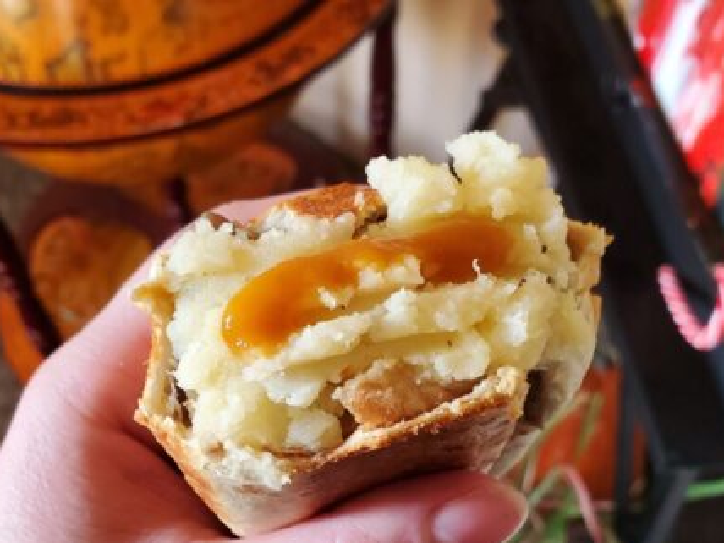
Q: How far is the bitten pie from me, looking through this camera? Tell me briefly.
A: Close to 26.0 cm.
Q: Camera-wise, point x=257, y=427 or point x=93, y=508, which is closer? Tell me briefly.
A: Closer: point x=257, y=427
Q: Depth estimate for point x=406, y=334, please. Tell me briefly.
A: Looks like 26.0 cm.
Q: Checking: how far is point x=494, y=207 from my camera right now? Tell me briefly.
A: About 26.8 cm.
